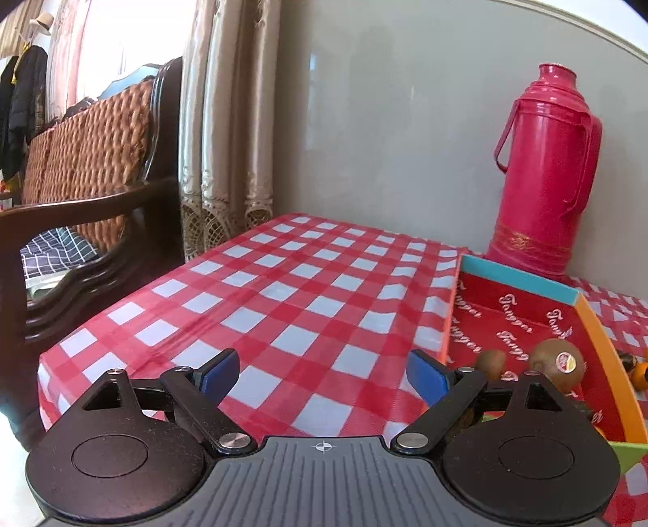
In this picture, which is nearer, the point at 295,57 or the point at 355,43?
the point at 355,43

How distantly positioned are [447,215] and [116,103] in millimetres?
925

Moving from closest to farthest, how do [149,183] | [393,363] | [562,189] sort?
[393,363] < [562,189] < [149,183]

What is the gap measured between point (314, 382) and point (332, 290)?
5.66 inches

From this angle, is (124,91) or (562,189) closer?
(562,189)

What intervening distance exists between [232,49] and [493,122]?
518 mm

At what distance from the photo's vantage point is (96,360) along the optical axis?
19.8 centimetres

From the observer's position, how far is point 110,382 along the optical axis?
76mm

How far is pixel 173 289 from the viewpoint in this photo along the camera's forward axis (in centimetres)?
31.5

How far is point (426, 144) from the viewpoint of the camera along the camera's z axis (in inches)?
20.06

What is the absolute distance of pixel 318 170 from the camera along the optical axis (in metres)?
0.618

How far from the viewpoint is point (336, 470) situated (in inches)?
2.06

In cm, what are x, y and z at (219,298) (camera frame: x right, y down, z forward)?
(-10.9, 2.0, 30.5)

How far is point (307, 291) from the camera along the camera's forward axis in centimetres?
33.7

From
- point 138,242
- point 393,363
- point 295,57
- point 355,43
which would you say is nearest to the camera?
point 393,363

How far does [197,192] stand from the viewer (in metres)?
0.565

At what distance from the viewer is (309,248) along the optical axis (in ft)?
1.481

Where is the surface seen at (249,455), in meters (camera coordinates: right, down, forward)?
(-0.016, 0.038, 0.057)

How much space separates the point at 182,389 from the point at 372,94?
0.601 metres

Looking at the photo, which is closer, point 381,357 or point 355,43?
point 381,357

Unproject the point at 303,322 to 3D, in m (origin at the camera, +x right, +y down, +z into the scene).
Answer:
(-0.019, 0.040, 0.282)

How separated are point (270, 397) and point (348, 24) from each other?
26.34 inches

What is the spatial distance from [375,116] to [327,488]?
0.608 meters
